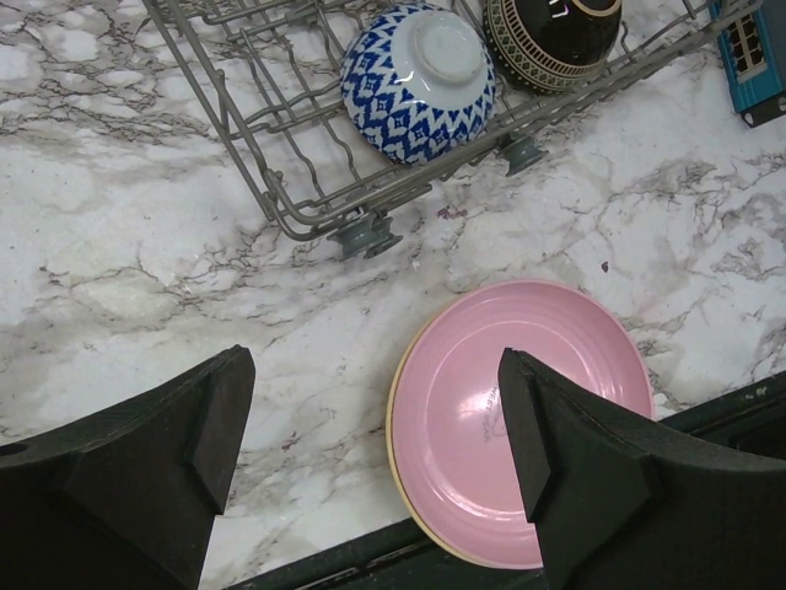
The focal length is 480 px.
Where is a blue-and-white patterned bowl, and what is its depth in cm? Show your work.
Location: (419, 82)
Edge pixels: (350, 116), (485, 45)
Apparent size = √((485 − 350)² + (116 − 45)²) = 153 px
Physical size ≈ 10.1 cm
Depth = focal length × physical size ÷ apparent size = 480 × 10.1 ÷ 153 = 31.7 cm
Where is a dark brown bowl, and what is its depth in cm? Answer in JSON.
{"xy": [549, 46], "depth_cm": 35.2}
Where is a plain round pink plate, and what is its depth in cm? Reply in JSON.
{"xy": [451, 460], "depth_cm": 34.0}
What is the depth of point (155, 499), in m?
0.090
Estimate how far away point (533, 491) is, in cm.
11.7
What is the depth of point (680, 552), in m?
0.060
